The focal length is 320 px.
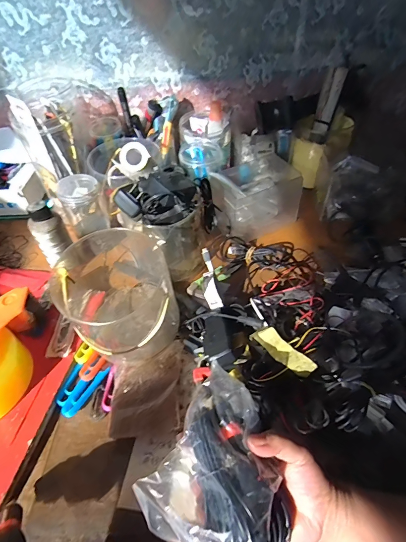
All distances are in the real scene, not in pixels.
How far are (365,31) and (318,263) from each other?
0.434 meters

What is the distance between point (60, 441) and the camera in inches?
14.16

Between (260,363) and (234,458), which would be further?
(260,363)

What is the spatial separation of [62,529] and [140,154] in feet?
1.578

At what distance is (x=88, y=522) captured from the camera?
302 mm

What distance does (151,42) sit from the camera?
1.965ft

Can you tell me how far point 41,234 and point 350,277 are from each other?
1.454 ft

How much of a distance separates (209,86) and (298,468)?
2.155ft

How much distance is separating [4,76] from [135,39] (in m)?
0.253

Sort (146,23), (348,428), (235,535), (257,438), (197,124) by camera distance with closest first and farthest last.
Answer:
(235,535), (257,438), (348,428), (146,23), (197,124)

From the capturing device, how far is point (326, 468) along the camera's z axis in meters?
0.302

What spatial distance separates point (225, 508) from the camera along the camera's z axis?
8.67 inches

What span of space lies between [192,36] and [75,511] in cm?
72.1

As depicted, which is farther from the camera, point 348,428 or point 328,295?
point 328,295

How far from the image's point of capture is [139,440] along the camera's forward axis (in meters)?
0.353

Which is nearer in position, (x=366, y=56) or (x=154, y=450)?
(x=154, y=450)

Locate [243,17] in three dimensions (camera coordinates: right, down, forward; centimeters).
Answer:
(7.0, -43.6, 57.9)

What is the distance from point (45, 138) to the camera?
0.509m

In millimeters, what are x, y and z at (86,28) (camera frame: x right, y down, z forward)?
(-201, -418, 581)

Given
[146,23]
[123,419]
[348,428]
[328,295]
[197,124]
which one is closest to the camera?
[348,428]

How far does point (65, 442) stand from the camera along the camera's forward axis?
14.15 inches

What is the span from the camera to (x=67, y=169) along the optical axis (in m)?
0.552

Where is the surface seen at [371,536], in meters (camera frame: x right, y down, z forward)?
(0.134, 0.211, 0.245)
